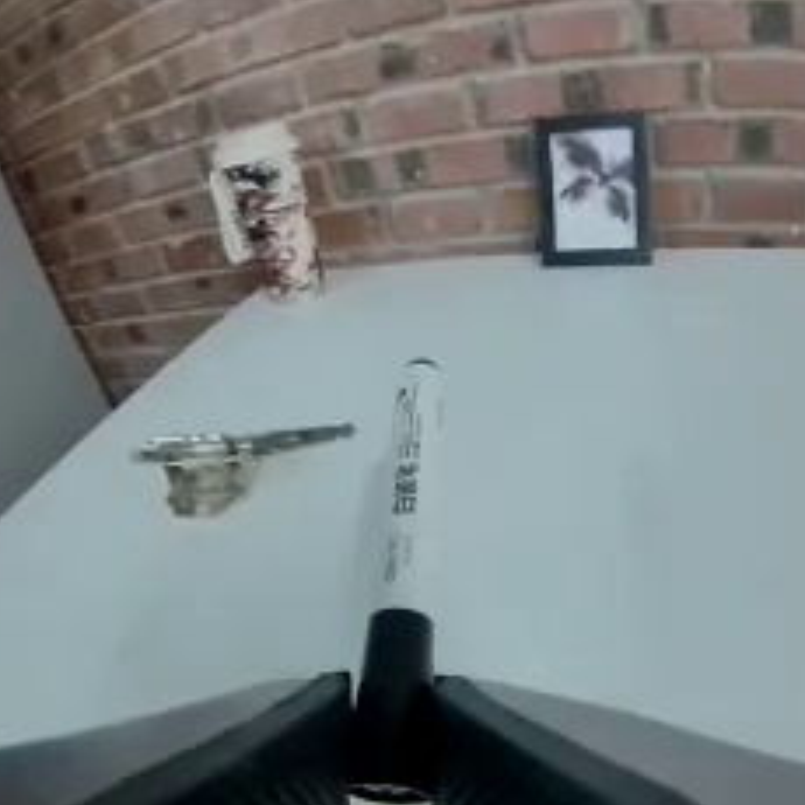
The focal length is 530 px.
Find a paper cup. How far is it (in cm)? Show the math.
Pixel: (267, 211)
Edges: (245, 131), (280, 291)
Apparent size = √((280 - 245)² + (291 - 131)²) = 164 px
Real size ≈ 16.8 cm
Distance = focal length · real size / apparent size = 530 · 16.8 / 164 = 54.3 cm
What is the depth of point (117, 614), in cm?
25.2
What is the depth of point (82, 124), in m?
0.612
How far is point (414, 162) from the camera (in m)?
0.539
